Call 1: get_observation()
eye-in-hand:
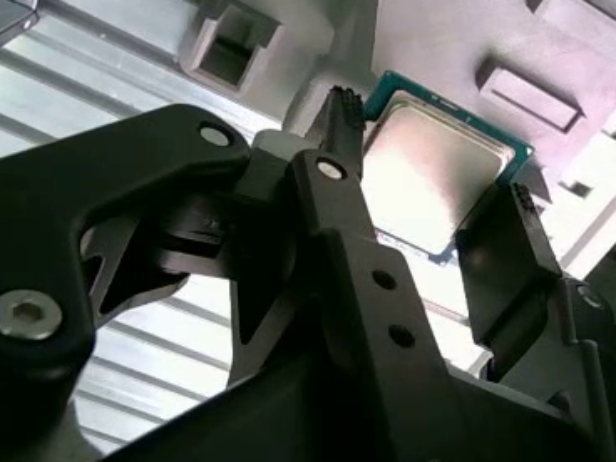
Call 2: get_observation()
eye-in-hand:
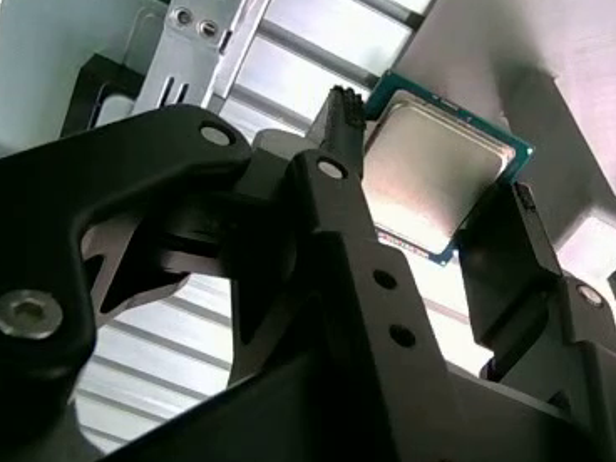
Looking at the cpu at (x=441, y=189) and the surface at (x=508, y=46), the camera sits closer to the cpu at (x=441, y=189).
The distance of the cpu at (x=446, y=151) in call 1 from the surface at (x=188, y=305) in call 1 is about 34 cm.
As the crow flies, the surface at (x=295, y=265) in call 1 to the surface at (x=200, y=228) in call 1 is 2 cm.
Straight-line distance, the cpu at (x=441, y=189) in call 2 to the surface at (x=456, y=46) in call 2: 21 cm.
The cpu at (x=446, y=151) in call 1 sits 15 cm from the camera.
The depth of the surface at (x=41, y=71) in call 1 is 37 cm.
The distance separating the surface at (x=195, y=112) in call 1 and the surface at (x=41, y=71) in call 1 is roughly 29 cm.
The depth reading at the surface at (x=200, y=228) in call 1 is 11 cm.
